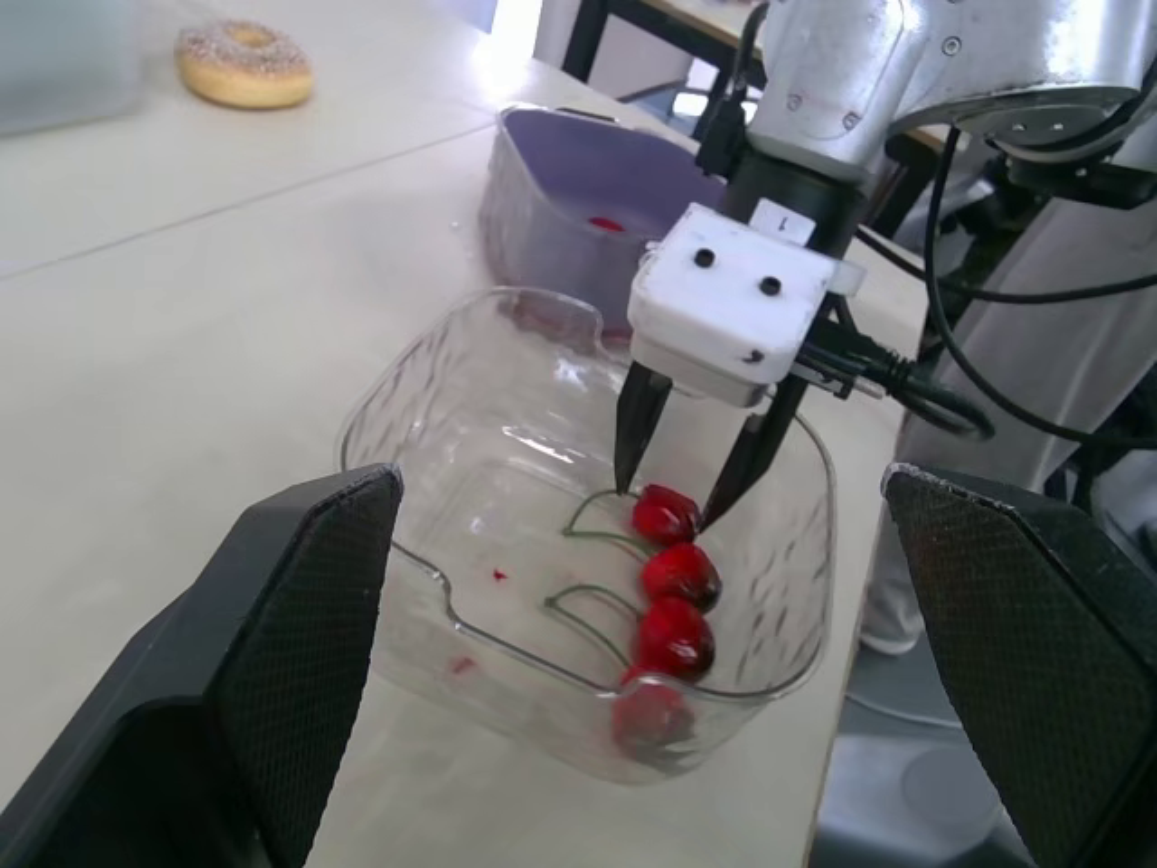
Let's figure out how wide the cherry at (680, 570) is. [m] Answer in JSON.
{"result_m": 0.029}
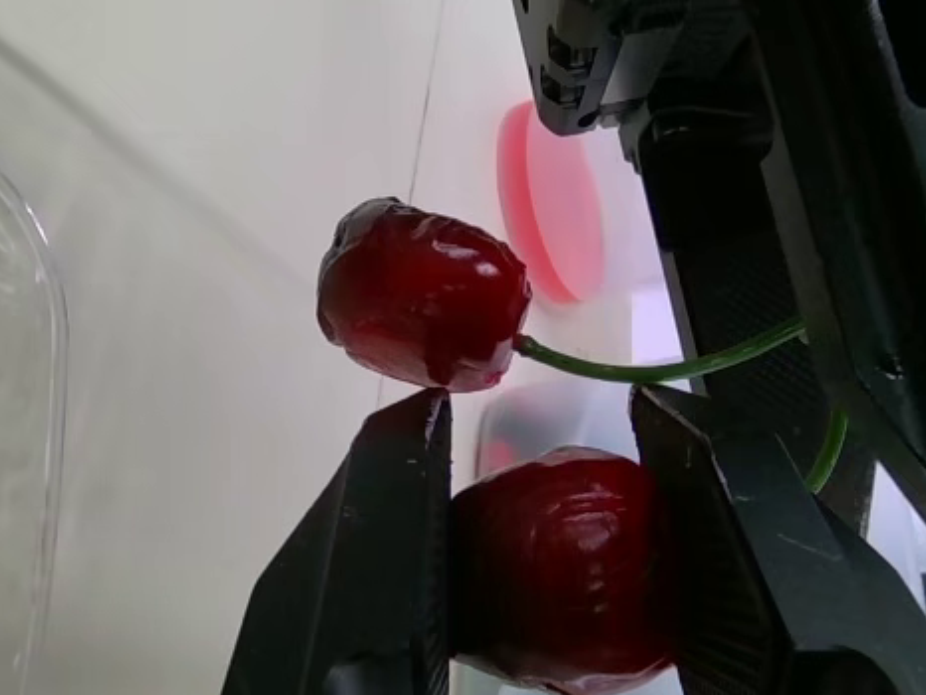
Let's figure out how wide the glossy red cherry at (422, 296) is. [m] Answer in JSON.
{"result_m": 0.028}
